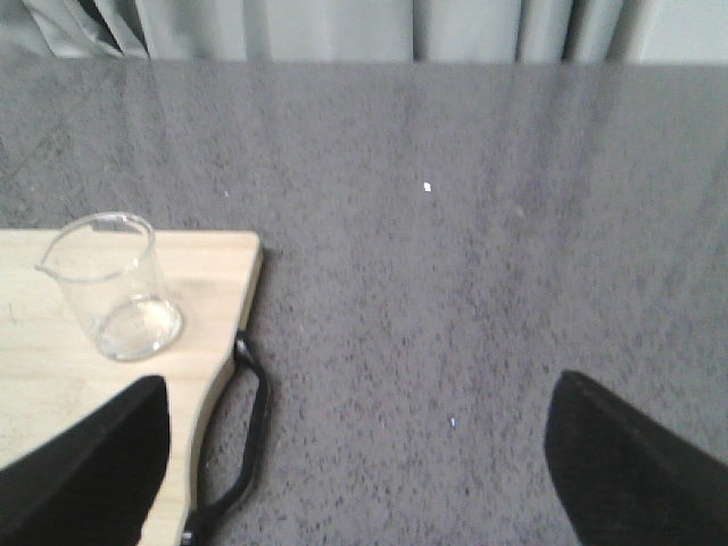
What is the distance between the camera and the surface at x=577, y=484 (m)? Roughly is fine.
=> Approximately 0.10 m
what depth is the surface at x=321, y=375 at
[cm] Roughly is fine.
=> Approximately 29 cm
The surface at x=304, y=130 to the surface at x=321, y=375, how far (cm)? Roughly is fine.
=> Approximately 27 cm
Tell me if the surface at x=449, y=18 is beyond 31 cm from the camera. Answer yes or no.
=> Yes
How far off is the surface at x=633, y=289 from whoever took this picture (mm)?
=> Approximately 340 mm
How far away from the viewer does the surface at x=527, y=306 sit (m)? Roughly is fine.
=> Approximately 0.33 m
